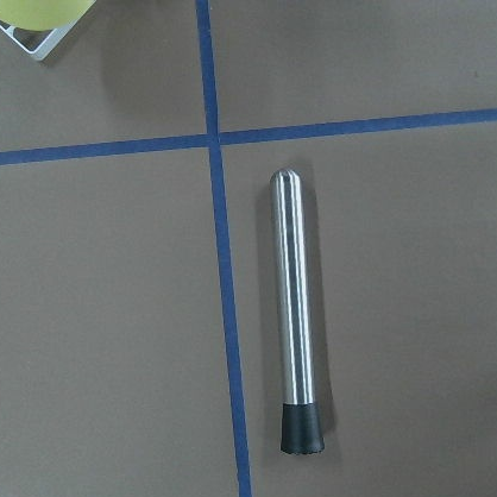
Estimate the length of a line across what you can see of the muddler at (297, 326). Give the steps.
Real size ≈ 20.6 cm
Edge pixels: (291, 169), (302, 453)
Apparent size = sqrt((302 - 291)^2 + (453 - 169)^2) = 284 px
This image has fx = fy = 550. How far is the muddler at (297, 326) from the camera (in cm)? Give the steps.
Distance = focal length * real size / apparent size = 550 * 20.6 / 284 = 39.9 cm
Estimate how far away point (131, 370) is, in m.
0.420
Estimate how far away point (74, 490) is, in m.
0.419
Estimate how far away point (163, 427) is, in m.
0.420
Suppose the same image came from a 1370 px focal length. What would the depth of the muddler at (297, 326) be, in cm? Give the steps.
Distance = focal length * real size / apparent size = 1370 * 20.6 / 284 = 99.4 cm
